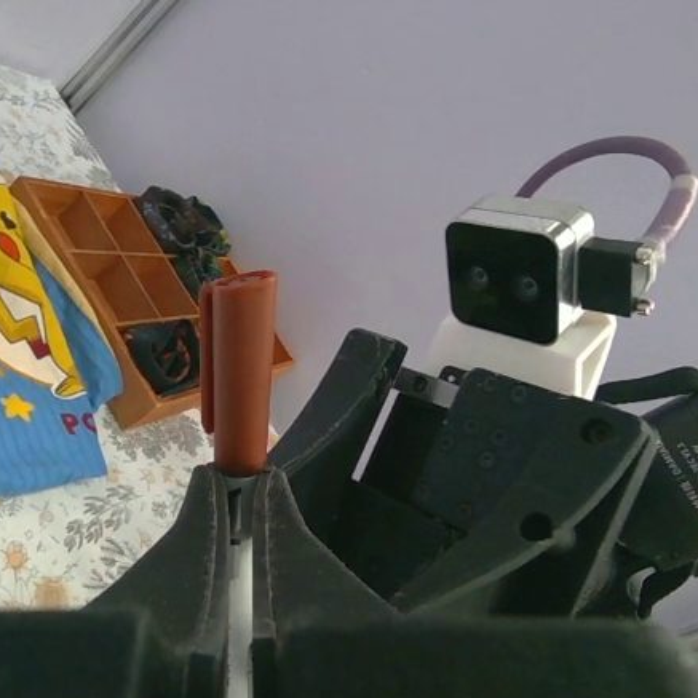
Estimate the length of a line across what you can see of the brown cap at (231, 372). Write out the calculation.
Real size ≈ 1.3 cm
Endpoints: (202, 371), (271, 375)
Size in the image = √((271 - 202)² + (375 - 371)²) = 69 px
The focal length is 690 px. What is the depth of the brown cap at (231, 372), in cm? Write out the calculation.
Depth = focal length · real size / size in the image = 690 · 1.3 / 69 = 13.0 cm
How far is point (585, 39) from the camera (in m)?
0.737
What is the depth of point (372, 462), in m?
0.243
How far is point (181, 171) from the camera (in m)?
0.956
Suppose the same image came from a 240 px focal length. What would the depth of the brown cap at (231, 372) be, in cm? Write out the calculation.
Depth = focal length · real size / size in the image = 240 · 1.3 / 69 = 4.5 cm
